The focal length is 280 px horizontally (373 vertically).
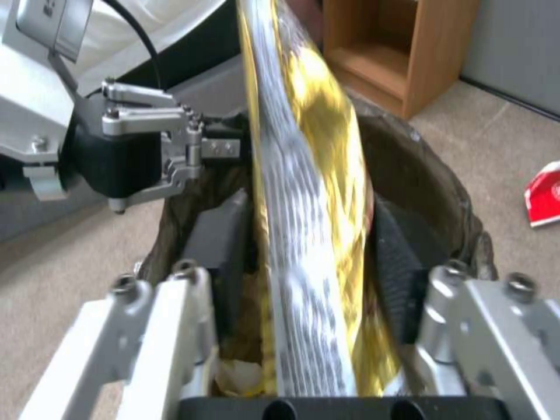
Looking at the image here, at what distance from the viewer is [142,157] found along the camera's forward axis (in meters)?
0.171

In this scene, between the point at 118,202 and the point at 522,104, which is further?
the point at 522,104

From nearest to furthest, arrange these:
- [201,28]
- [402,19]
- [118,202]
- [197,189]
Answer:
[118,202] → [197,189] → [201,28] → [402,19]

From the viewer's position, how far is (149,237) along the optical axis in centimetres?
82.4

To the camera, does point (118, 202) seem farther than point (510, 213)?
No

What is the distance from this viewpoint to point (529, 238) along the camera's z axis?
66.5cm

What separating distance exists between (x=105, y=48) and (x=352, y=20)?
0.932 metres

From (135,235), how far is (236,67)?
0.507 meters

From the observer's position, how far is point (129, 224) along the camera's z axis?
0.865m

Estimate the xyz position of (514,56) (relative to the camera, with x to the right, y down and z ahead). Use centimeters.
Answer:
(77.3, -38.3, 94.4)

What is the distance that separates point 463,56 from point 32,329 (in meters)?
1.518

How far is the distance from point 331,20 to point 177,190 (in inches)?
44.44

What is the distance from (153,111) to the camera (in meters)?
0.170

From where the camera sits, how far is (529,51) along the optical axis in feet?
2.985

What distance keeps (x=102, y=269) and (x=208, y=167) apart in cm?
74.3

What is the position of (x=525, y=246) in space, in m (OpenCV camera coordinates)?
(0.563, 0.064, 0.654)

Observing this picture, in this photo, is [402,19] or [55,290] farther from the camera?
[402,19]

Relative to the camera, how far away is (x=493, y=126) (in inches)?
36.05

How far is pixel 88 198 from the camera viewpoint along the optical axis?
36.53 inches

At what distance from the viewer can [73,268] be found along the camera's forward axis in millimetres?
816

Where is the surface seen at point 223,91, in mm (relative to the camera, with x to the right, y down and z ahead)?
(-193, -294, 947)

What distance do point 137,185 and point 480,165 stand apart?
93.3cm

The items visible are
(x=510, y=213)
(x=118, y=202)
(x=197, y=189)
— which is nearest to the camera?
(x=118, y=202)
